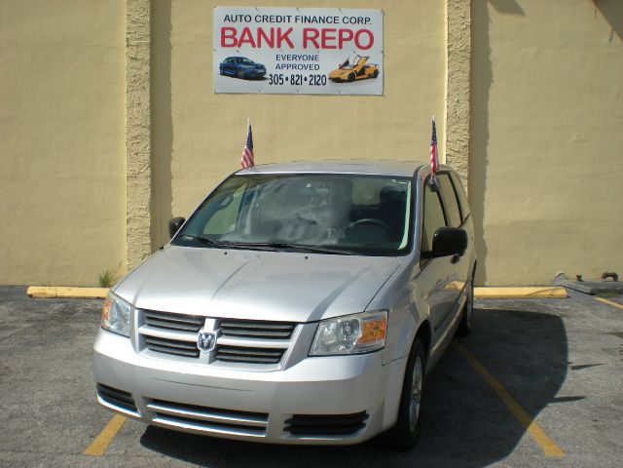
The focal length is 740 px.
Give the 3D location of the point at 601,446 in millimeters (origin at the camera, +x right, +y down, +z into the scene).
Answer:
(1828, 1337, 4652)

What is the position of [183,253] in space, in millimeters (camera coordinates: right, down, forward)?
(-860, 134, 4953)

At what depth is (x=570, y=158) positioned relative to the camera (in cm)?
1023

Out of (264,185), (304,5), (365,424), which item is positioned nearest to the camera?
(365,424)

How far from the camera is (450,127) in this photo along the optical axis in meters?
10.0

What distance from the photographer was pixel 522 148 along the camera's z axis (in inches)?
401

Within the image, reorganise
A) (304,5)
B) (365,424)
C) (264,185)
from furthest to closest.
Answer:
(304,5)
(264,185)
(365,424)

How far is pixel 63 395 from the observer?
556 cm

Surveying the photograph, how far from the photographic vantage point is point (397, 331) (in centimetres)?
410

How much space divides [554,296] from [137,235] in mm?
5582

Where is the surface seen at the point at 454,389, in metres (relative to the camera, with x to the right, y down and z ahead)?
(1.11, 1.21, 5.76)

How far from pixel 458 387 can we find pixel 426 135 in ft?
16.7

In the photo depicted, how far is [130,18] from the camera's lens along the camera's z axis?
9922 mm

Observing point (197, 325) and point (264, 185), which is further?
point (264, 185)

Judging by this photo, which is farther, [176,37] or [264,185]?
[176,37]

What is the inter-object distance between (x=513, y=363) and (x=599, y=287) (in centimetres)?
380

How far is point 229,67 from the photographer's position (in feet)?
32.9

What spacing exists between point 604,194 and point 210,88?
5.67 m

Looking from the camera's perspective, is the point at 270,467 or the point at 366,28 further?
the point at 366,28

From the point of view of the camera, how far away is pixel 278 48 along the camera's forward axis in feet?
32.9

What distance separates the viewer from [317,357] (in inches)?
151

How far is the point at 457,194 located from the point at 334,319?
138 inches

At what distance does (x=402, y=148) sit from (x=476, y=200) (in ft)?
4.11
